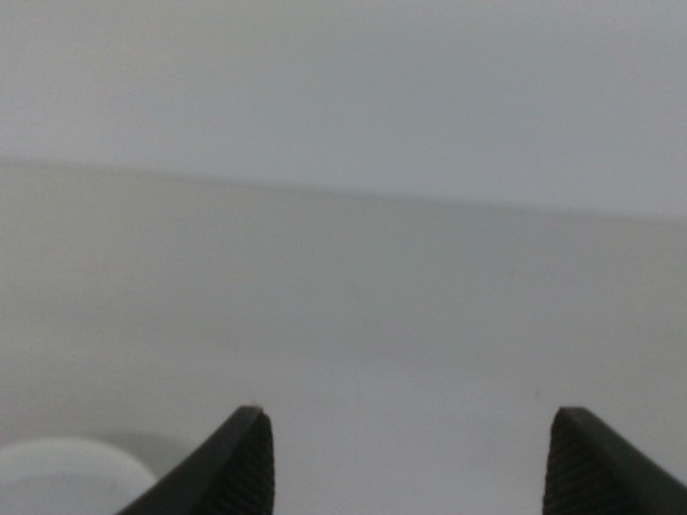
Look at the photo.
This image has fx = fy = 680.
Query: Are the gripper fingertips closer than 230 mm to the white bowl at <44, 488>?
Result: no
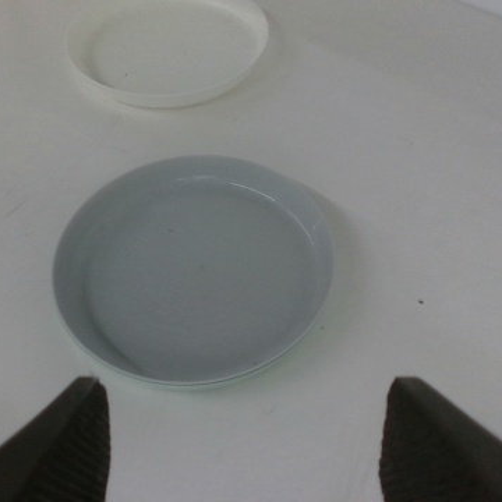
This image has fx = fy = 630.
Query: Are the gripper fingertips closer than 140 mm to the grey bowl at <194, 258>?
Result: no
